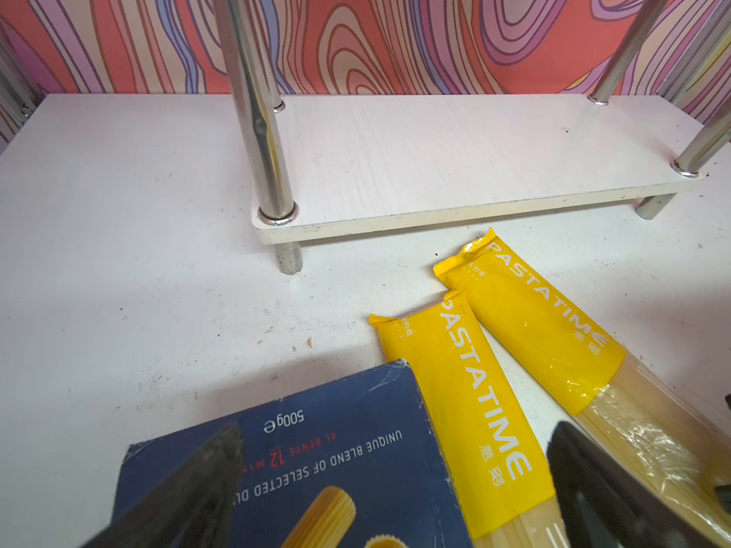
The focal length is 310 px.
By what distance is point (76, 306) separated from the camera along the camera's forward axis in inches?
10.82

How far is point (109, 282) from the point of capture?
0.289 m

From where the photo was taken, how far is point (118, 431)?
222mm

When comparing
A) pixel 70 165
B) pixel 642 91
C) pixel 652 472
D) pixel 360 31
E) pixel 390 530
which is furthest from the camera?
pixel 642 91

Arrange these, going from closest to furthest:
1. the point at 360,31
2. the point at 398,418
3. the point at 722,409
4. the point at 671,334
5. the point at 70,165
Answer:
the point at 398,418
the point at 722,409
the point at 671,334
the point at 70,165
the point at 360,31

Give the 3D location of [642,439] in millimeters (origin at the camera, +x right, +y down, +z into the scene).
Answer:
(191, 107, 193)

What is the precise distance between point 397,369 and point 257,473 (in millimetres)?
79

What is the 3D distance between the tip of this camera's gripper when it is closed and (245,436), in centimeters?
9.0

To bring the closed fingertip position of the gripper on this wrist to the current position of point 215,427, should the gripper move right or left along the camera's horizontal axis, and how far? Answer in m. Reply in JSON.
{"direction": "left", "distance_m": 0.079}

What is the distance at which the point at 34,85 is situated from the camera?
18.63 inches

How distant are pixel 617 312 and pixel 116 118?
0.638m

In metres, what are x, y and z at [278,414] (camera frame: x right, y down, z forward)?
(-0.042, 0.065, 0.158)

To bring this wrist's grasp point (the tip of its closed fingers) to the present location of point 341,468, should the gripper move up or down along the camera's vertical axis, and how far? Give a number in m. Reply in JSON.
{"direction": "down", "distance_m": 0.036}

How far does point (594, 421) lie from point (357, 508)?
183mm

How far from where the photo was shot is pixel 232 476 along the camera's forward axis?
3.81 inches

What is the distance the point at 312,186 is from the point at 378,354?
14.7 centimetres

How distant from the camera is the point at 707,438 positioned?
18.9 cm

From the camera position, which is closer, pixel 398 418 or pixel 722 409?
pixel 398 418

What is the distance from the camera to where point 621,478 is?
6.7 cm

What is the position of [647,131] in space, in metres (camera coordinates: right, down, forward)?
(0.380, -0.179, 0.371)

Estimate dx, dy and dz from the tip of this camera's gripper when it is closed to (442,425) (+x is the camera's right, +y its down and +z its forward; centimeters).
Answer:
(4.4, 4.5, 10.7)

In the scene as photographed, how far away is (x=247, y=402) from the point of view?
233 millimetres

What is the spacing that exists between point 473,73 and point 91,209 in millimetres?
605

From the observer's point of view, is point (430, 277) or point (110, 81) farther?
point (110, 81)

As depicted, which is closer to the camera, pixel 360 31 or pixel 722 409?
pixel 722 409

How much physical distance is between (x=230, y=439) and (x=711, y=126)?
1.603 feet

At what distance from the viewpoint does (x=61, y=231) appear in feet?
1.046
